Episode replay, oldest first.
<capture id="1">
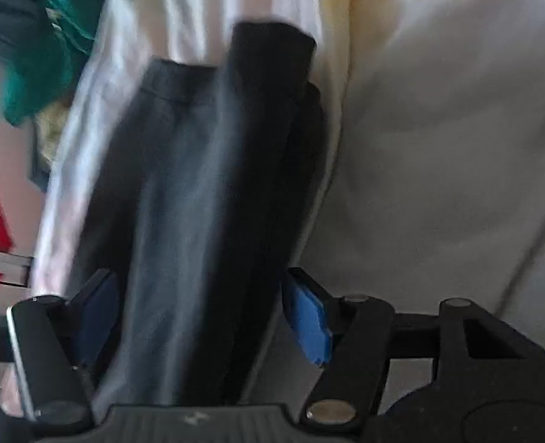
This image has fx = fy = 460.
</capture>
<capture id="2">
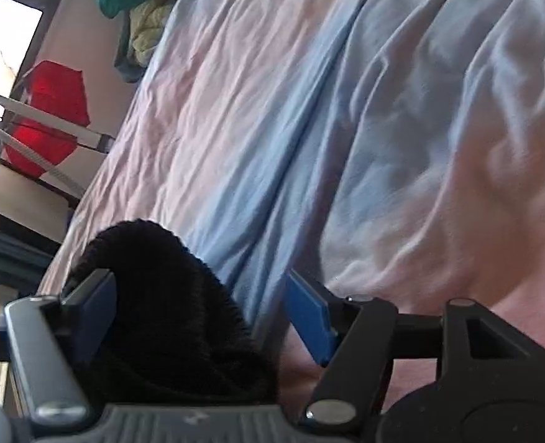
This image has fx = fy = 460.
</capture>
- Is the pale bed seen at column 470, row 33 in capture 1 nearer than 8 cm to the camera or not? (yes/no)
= no
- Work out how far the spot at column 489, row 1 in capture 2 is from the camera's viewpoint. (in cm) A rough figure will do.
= 19
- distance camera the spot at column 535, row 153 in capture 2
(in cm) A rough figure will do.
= 15
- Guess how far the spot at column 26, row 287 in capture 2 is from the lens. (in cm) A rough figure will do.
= 210
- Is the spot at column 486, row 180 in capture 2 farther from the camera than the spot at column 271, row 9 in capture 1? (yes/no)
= no
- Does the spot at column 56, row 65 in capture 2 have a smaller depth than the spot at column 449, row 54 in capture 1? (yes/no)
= no
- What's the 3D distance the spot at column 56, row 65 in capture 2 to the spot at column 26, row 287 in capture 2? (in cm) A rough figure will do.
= 123
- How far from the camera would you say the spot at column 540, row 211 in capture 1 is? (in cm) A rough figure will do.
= 11
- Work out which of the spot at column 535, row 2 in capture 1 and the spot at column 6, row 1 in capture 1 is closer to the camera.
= spot at column 535, row 2 in capture 1
